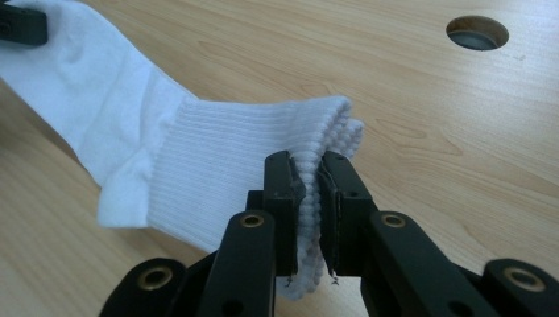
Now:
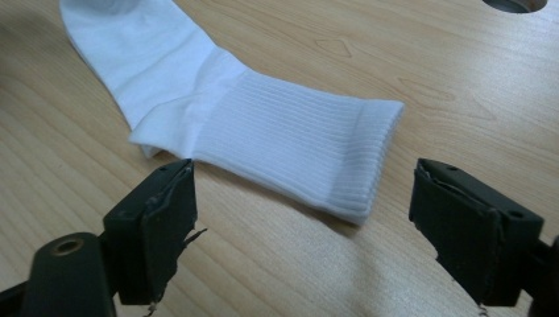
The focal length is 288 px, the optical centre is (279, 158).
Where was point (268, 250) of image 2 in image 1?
hidden
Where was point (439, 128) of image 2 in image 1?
[412, 165]
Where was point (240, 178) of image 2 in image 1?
hidden
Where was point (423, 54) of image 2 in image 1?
[398, 95]
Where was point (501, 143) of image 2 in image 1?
[467, 176]
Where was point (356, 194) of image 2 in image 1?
hidden
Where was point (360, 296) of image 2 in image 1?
out of view
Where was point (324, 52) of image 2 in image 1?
[310, 97]
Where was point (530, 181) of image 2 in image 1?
[492, 211]
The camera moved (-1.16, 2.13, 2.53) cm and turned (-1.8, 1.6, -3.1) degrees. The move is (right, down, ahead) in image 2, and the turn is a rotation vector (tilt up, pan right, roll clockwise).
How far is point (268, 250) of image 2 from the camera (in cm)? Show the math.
Same point in image 1: hidden, so can't triangulate
Depth ≈ 14.3 cm
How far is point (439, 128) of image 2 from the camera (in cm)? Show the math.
Same point in image 1: (412, 165)
Lens distortion: small
Corrected for the turn = (412, 165) rotated by (1.8, -1.6, 3.1) degrees = (402, 163)
Parallax in x = 402 - 439 = -37 px
Pixels from centre = 402 - 279 = 123 px
Depth = (focal length × move right - pixels from centre × move ahead) / parallax = (288 × (-1.16) - 123 × 2.53) / (-37) = (-334.08 - 311.19) / (-37) = -645.27 / (-37) = 17.4 cm
